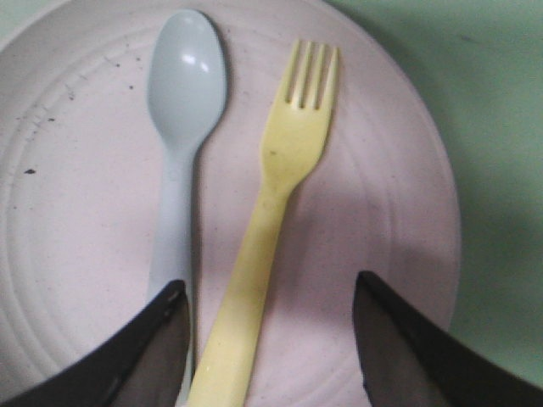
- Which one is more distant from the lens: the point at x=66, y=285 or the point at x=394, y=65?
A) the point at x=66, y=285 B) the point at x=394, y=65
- A
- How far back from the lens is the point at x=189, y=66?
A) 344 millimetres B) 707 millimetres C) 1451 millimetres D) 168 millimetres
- D
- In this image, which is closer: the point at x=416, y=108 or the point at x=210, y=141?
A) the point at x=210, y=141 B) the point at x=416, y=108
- B
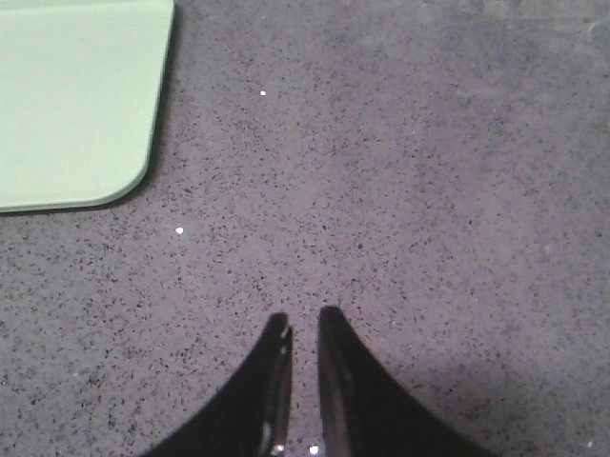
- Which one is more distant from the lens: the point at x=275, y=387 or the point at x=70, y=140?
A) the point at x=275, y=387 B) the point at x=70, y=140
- B
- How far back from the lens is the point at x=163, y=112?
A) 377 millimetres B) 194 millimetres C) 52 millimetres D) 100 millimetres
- A
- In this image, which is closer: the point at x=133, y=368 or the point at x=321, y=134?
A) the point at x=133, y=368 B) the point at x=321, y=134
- A
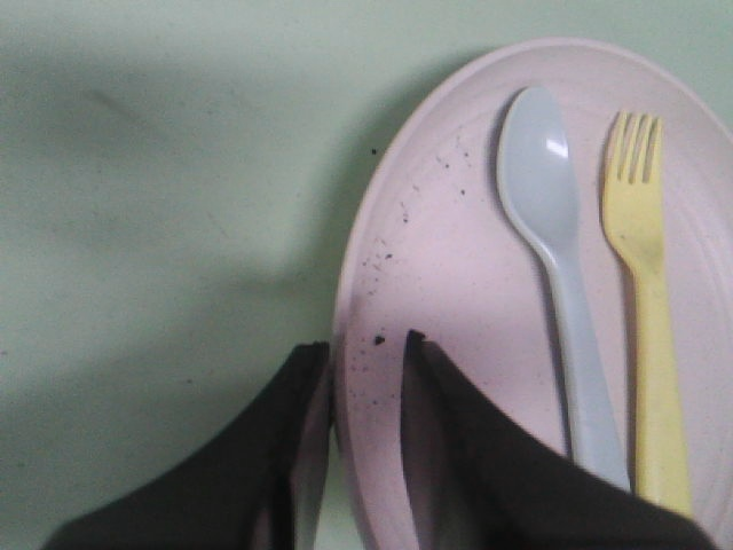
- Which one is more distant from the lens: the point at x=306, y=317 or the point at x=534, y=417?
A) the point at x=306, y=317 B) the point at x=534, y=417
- B
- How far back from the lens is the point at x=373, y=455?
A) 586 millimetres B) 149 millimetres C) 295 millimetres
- B
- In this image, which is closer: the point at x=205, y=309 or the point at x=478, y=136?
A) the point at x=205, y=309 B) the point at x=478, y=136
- A
